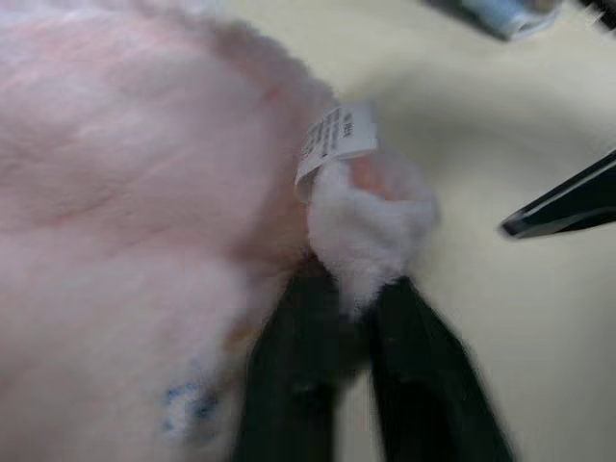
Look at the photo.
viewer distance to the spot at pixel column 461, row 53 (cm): 27.6
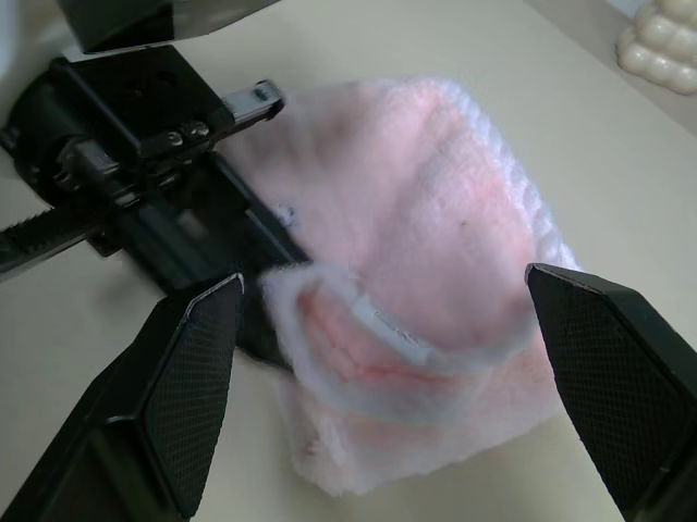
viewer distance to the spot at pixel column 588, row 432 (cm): 7.8
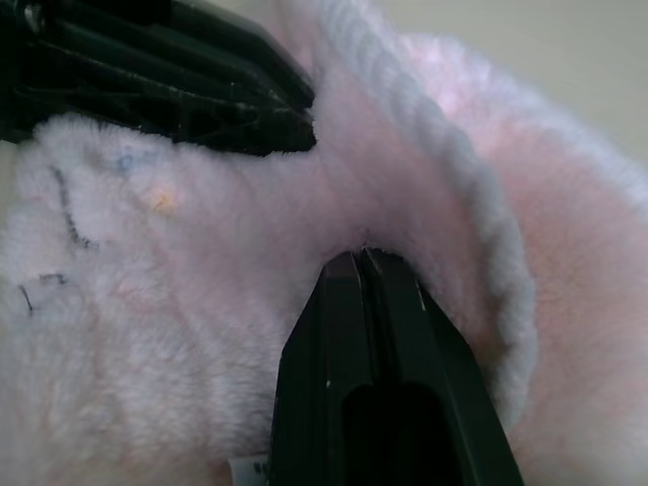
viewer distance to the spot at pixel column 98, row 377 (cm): 7.0
